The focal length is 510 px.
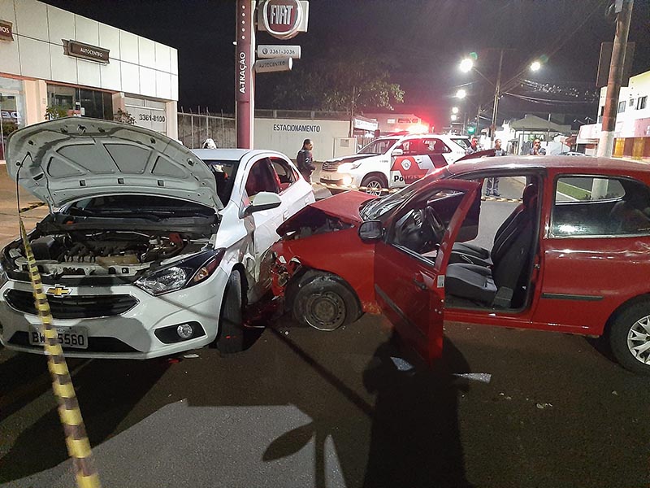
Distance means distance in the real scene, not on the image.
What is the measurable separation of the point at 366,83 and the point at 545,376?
113 ft

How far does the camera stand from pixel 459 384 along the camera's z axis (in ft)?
12.9

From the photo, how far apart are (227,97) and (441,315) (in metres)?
43.4

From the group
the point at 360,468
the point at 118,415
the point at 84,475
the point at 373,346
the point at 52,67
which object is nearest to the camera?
the point at 84,475

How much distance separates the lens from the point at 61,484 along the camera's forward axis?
2.75 m

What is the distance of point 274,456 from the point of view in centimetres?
301

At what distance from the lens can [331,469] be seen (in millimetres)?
2893

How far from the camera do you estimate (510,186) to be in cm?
1986

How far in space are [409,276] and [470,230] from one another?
2529 mm

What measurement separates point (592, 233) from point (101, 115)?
20920 mm

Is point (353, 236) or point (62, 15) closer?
point (353, 236)

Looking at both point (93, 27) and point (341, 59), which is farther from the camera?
point (341, 59)

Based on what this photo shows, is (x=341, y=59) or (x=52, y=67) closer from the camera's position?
(x=52, y=67)

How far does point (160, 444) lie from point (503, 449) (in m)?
2.09

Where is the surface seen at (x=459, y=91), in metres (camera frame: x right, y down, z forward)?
(13.92, -15.77, 52.88)

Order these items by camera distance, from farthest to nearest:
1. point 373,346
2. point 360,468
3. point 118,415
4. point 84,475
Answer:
point 373,346 > point 118,415 > point 360,468 > point 84,475

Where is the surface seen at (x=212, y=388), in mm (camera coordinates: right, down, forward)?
(-841, 1078, 3818)

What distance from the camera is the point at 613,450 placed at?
3107 millimetres

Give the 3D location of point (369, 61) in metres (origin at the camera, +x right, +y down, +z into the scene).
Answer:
(3.13, -12.89, 36.09)

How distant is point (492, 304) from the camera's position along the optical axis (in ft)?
14.2

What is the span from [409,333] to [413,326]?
3.4 inches

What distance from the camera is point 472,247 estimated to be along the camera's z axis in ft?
18.7

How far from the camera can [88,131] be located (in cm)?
370
